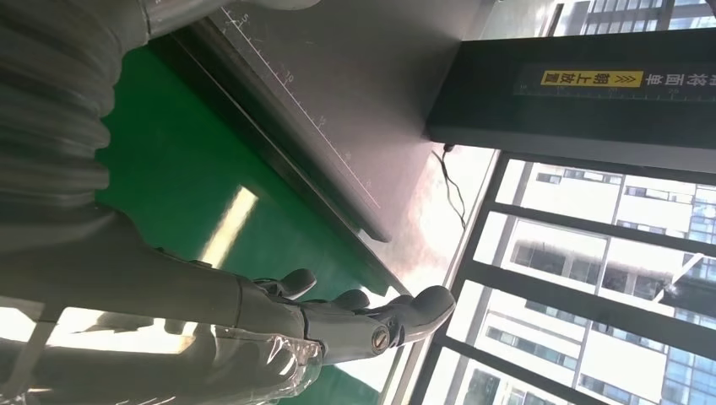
does the spot at pixel [216, 18] exceed 71 mm in distance from the camera
1) No
2) Yes
Answer: 2
Work out how far the spot at pixel [615, 112] is from the camera's viewpoint.
1) 133 mm
2) 264 mm
3) 67 mm
Answer: 2
Please compute the straight-line distance between the spot at pixel [629, 130] and the spot at pixel [615, 112]. A rough figure will do.
Answer: 17 mm
How much deeper does the spot at pixel [344, 282] sit in the image than the spot at pixel [629, 130]?
1) 89 mm
2) 29 mm
3) 51 mm
4) 155 mm
Answer: 4
From where this photo was taken, how far away is the spot at pixel [597, 113]?
1) 271 mm
2) 154 mm
Answer: 1
Okay, how far behind the spot at pixel [609, 121] does the spot at pixel [268, 272] sit?
1) 279 mm
2) 27 mm
3) 128 mm
4) 58 mm
Answer: 4
What's the spatial distance between the spot at pixel [609, 121] and the spot at pixel [216, 18]?
1) 823 mm
2) 1462 mm
3) 261 mm
4) 464 mm
Answer: 3
